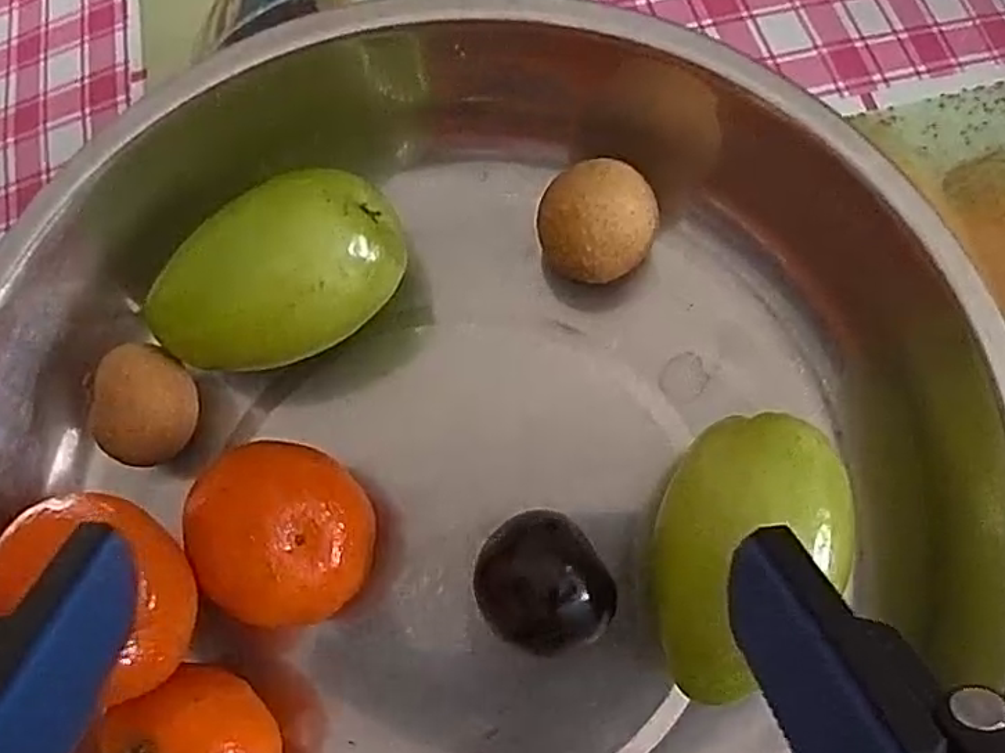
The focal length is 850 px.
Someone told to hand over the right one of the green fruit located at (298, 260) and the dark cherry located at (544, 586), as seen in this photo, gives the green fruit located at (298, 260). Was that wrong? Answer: yes
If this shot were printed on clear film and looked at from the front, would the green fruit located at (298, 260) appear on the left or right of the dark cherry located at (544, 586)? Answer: left
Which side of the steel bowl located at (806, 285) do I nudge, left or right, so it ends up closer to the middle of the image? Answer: right
